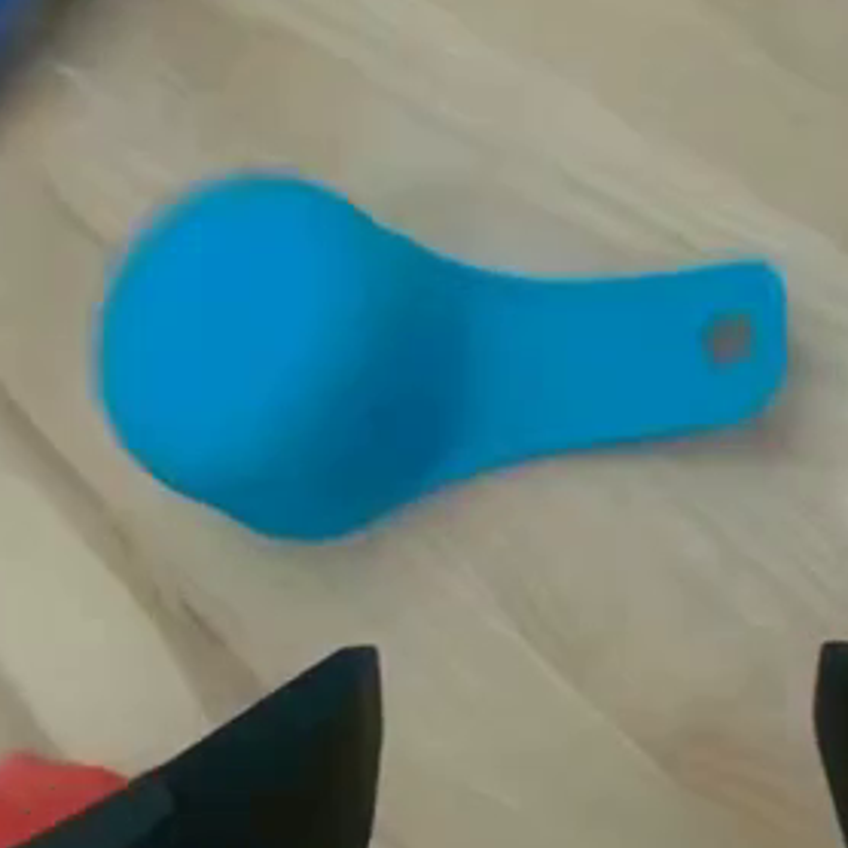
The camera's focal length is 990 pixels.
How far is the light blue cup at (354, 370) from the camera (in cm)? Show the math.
Actual size ≈ 11.6 cm
Endpoints: (98, 324), (705, 433)
Apparent size = √((705 - 98)² + (433 - 324)²) = 617 px
Depth = focal length · actual size / apparent size = 990 · 11.6 / 617 = 18.6 cm
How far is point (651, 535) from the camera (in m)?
0.182
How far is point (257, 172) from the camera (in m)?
0.230
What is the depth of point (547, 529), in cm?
19.0
